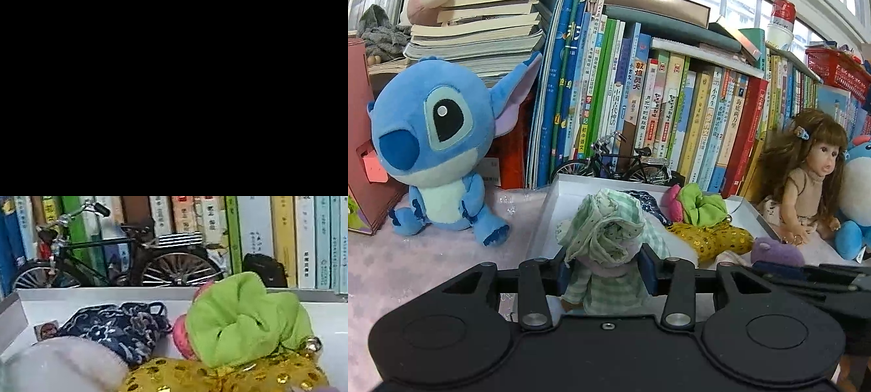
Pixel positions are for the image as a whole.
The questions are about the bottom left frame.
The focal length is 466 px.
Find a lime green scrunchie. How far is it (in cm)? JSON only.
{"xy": [244, 321], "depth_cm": 25.1}
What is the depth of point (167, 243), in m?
0.346
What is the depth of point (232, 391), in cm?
22.1
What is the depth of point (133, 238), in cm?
37.0
